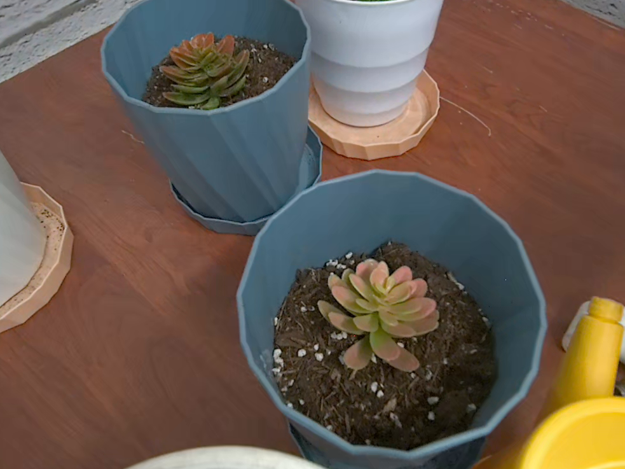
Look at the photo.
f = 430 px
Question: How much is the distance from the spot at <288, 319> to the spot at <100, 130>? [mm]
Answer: approximately 300 mm

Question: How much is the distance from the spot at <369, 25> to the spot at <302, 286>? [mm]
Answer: approximately 182 mm

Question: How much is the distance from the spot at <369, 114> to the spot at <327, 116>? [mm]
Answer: approximately 45 mm

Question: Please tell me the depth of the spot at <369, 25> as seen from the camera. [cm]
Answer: approximately 32.0 cm

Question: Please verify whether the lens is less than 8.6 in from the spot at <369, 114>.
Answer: no

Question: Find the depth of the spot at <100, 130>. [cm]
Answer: approximately 44.4 cm

